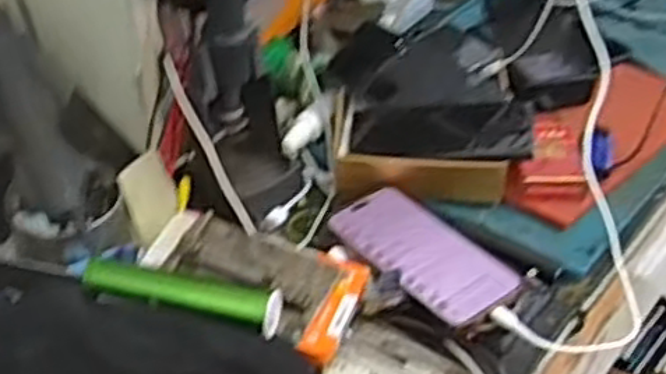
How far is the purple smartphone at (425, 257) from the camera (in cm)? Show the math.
Opposite edges: (349, 205), (495, 308)
Real size parallel to the image plane ≈ 14.5 cm
Size in pixels = √((495 - 349)² + (308 - 205)²) = 179 px
Focal length ≈ 850 px
Depth = focal length × real size / size in pixels = 850 × 14.5 / 179 = 68.9 cm
